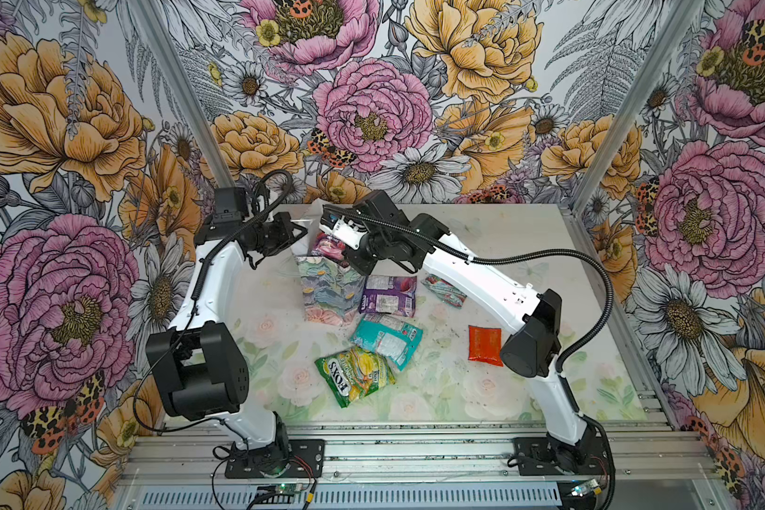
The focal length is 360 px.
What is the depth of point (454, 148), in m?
1.10
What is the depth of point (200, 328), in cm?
45.8
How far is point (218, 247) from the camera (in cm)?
56.3
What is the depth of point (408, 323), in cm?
95.0
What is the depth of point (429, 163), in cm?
114.4
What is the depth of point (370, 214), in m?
0.62
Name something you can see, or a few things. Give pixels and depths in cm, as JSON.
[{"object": "green Fox's candy packet", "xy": [356, 373], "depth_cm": 84.1}]
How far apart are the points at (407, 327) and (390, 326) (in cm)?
4.7
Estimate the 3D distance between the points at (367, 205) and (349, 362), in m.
0.43
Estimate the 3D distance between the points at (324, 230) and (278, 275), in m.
0.42
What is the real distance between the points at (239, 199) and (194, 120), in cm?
45.7
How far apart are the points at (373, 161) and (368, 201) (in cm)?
55.3
